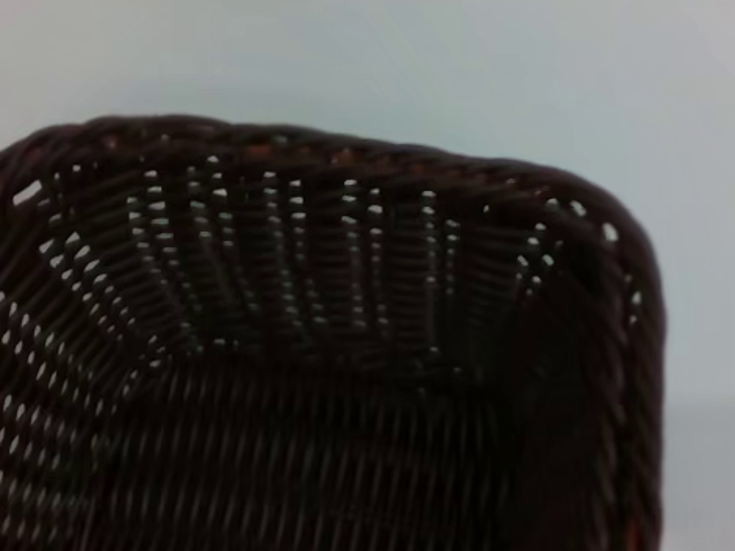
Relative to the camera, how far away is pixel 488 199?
250mm

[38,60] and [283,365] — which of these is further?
[38,60]

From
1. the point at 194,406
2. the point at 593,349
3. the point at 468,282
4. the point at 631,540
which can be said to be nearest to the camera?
the point at 631,540

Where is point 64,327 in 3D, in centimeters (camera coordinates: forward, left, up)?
(30.0, 9.5, -1.7)

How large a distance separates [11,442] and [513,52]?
249mm

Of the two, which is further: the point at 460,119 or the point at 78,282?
the point at 460,119

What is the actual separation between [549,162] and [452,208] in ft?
0.411

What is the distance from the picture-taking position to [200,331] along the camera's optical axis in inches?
12.70

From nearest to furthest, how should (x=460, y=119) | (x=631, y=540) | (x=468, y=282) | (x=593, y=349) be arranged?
(x=631, y=540), (x=593, y=349), (x=468, y=282), (x=460, y=119)

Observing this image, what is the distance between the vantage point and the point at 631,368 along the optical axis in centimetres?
21.9

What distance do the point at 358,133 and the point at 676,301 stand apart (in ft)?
0.460

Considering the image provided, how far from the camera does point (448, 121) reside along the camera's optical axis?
38.4 centimetres

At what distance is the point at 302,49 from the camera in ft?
1.351

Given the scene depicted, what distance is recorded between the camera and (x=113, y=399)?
0.319 m

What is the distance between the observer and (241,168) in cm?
26.7

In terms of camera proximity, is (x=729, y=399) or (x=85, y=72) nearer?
(x=729, y=399)

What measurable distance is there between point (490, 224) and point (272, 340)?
0.096 metres

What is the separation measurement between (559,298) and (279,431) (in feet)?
0.359

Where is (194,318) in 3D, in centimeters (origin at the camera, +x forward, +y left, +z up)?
(31.8, 5.8, -1.4)

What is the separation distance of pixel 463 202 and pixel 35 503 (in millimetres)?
159

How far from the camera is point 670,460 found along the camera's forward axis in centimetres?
30.4

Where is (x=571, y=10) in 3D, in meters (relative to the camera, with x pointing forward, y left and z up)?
(0.410, -0.088, 0.114)

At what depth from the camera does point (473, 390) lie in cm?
31.1
